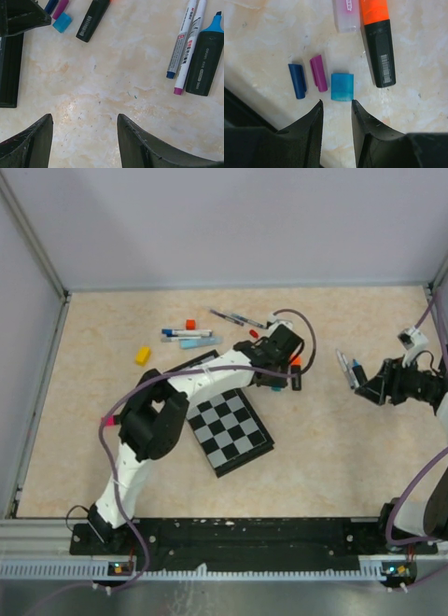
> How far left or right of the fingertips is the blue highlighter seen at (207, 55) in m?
0.138 m right
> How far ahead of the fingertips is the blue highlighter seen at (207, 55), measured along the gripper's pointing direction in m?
roughly 0.092 m
